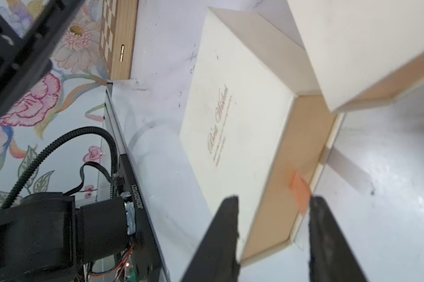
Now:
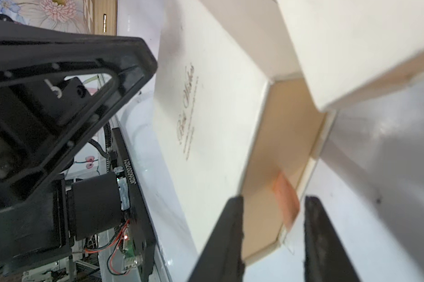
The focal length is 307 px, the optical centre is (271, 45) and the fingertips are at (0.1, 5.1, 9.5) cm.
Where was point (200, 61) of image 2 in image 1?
[234, 83]
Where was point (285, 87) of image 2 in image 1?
[306, 100]
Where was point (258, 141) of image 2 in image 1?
[283, 144]
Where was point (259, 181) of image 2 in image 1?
[280, 179]
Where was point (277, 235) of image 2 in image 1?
[289, 233]
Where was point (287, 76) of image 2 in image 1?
[308, 92]
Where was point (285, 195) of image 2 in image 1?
[301, 192]
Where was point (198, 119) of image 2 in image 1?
[229, 130]
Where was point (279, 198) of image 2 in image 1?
[296, 194]
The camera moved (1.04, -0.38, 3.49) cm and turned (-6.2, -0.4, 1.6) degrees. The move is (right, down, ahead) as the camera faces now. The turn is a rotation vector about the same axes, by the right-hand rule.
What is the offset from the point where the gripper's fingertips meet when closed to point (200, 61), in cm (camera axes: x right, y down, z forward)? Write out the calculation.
In image 1: (234, 83)
Lens distortion: small
Corrected for the turn = (234, 83) rotated by (6.2, 0.4, -1.6) degrees = (237, 51)
Parallax in x = 237 - 200 = 37 px
Pixels from centre = 237 - 271 = -34 px
Depth = (focal length × move right - pixels from centre × move ahead) / parallax = (307 × 1.04 - (-34) × 3.49) / 37 = (319.28 - (-118.66)) / 37 = 437.94 / 37 = 11.8 cm
Right of the camera = (x - centre x) × depth / focal length = (200 - 271) × 11.8 / 307 = -2.7 cm
Down from the camera = (y - centre y) × depth / focal length = (61 - 45) × 11.8 / 307 = 0.6 cm
From the fingertips = (right, down, depth) - fingertips = (-2.7, 0.6, 11.8) - (0.1, 5.1, 9.5) = (-2.8, -4.5, 2.3) cm
Between the fingers? no
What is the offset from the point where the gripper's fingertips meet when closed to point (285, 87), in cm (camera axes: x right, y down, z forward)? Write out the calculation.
In image 1: (306, 100)
Lens distortion: small
Corrected for the turn = (306, 100) rotated by (6.2, 0.4, -1.6) degrees = (309, 65)
Parallax in x = 309 - 285 = 24 px
Pixels from centre = 309 - 271 = 38 px
Depth = (focal length × move right - pixels from centre × move ahead) / parallax = (307 × 1.04 - 38 × 3.49) / 24 = (319.28 - 132.62) / 24 = 186.66 / 24 = 7.8 cm
Right of the camera = (x - centre x) × depth / focal length = (285 - 271) × 7.8 / 307 = 0.4 cm
Down from the camera = (y - centre y) × depth / focal length = (87 - 45) × 7.8 / 307 = 1.1 cm
From the fingertips = (right, down, depth) - fingertips = (0.4, 1.1, 7.8) - (0.1, 5.1, 9.5) = (0.3, -4.0, -1.7) cm
Between the fingers? no
